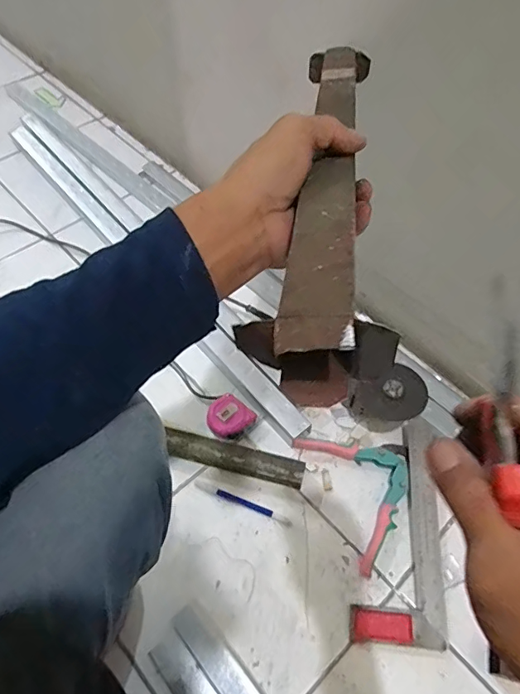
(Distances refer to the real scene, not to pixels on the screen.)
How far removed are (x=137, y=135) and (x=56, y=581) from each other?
3.924 ft

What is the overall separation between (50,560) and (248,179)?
10.26 inches

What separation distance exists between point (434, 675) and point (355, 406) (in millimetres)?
362

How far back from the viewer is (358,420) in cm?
78.2

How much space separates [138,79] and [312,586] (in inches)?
44.20

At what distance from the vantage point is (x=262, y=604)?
2.092 ft

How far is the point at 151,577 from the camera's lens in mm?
655

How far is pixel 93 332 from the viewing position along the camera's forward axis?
11.10 inches

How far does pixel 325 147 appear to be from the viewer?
0.32 meters

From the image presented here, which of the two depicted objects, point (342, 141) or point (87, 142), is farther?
point (87, 142)

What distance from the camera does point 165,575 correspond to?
0.66 m

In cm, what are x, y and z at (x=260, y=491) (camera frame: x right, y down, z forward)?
(0.1, 21.6, 72.3)

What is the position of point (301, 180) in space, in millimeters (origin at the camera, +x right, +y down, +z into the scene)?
(25, -100, 292)

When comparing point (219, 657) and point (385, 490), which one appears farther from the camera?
point (385, 490)

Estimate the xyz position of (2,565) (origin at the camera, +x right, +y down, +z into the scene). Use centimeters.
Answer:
(-15.6, 13.2, 29.3)

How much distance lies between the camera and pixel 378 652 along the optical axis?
612mm

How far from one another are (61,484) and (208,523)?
1.401ft

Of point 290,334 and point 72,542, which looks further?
point 72,542

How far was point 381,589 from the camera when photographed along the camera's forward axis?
25.65 inches

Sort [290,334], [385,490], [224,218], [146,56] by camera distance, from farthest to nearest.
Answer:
[146,56], [385,490], [224,218], [290,334]

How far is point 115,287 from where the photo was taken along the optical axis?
283 millimetres

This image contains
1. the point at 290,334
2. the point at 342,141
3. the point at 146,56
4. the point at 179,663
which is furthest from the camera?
the point at 146,56

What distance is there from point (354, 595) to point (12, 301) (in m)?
0.58
